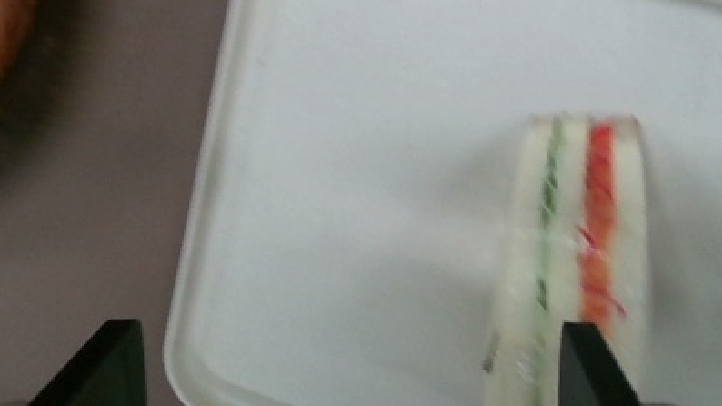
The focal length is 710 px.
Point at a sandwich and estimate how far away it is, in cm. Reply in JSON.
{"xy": [573, 281], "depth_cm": 29.0}
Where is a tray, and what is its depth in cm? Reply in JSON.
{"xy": [370, 97], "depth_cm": 32.7}
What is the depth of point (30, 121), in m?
0.368
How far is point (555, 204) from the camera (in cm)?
29.8
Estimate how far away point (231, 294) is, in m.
0.356
